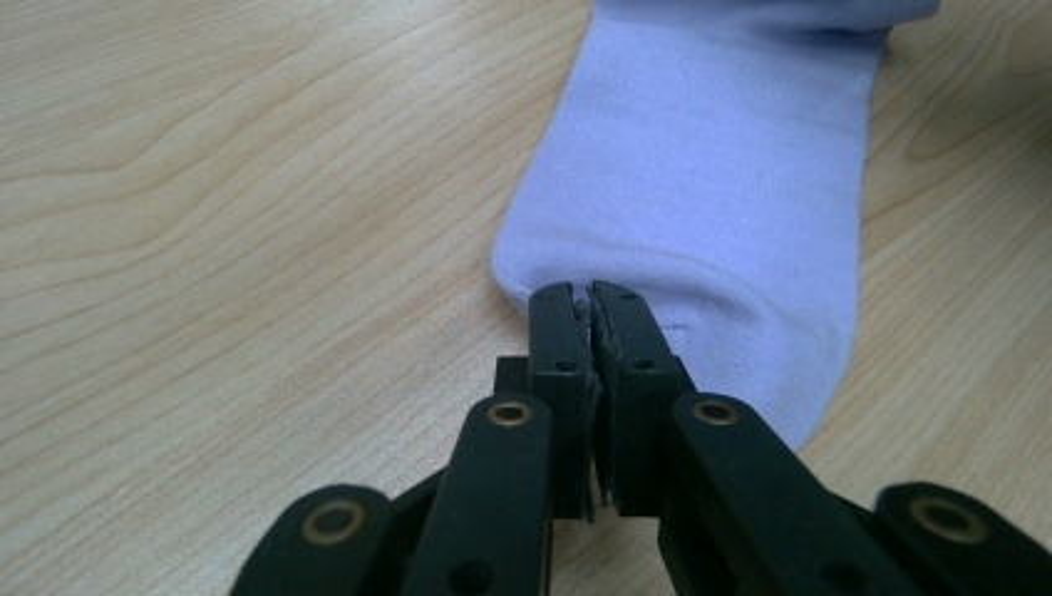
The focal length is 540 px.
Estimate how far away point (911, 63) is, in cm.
16.7
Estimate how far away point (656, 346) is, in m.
0.077
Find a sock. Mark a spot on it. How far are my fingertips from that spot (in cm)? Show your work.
Where the fingertips would meet: pixel (572, 334), depth ≈ 11.4 cm
Sock: pixel (686, 202), depth ≈ 13.0 cm
Ahead = object depth − fingertip depth = 13.0 − 11.4 = 1.6 cm
Right of the fingertips ≈ 2.9 cm
Down from the fingertips ≈ -3.1 cm
Straight-line distance = √(ahead² + right² + down²) = √(1.6² + 2.9² + (-3.1)²) = 4.5 cm
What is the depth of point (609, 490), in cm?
7.7
